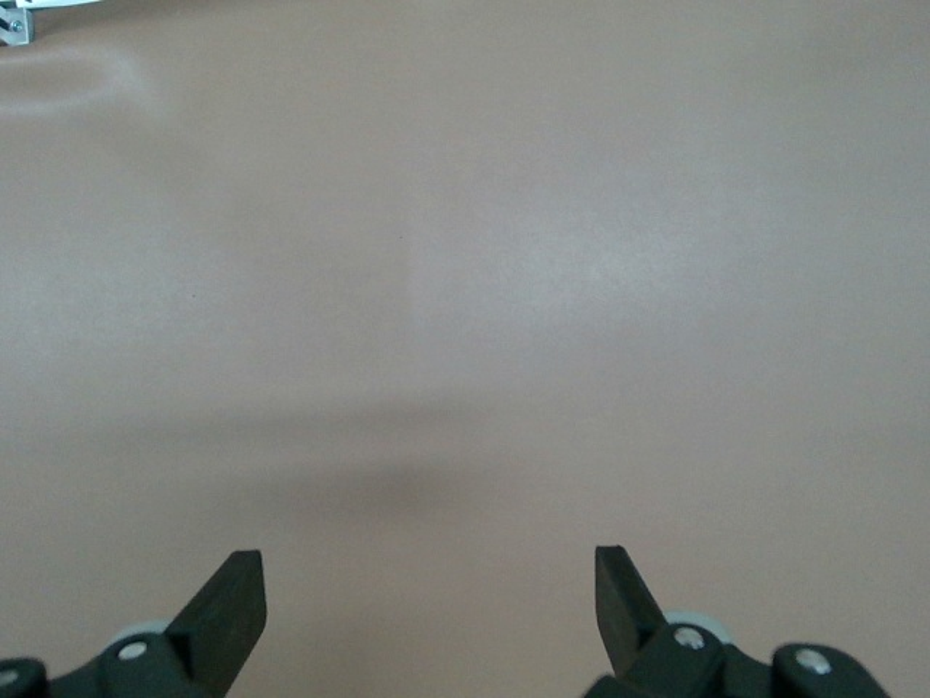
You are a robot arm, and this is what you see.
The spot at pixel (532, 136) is 0 inches above the table.
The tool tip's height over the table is 18 inches.
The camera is 24 inches above the table.
